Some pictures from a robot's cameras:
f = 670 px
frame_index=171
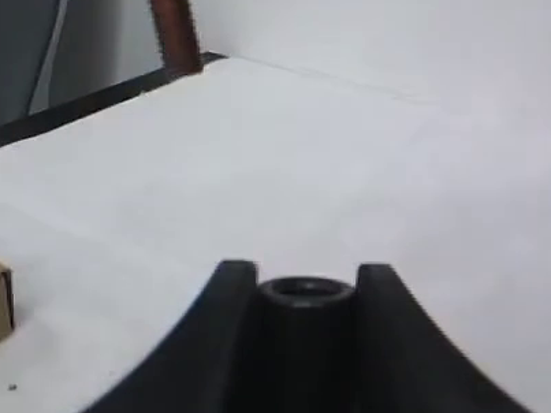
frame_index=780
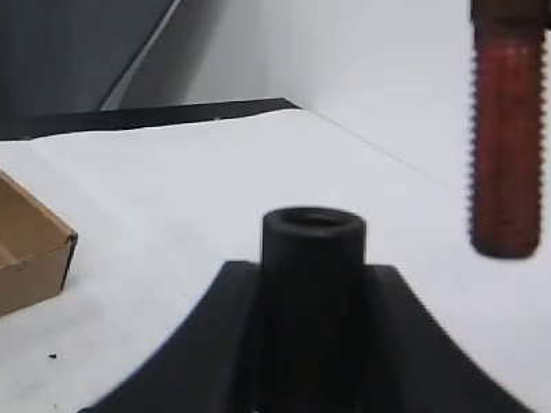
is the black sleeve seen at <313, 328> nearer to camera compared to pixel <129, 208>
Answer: Yes.
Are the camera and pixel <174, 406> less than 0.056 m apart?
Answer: No.
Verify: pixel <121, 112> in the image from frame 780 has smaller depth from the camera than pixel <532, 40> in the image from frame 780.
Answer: No.
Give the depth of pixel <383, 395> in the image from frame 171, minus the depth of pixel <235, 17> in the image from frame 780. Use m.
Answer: -0.832 m.
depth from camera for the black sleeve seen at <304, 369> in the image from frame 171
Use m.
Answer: 0.104 m.
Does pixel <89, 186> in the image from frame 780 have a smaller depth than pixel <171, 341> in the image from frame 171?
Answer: No.
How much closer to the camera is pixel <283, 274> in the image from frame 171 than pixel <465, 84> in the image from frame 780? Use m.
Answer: 0.254 m.
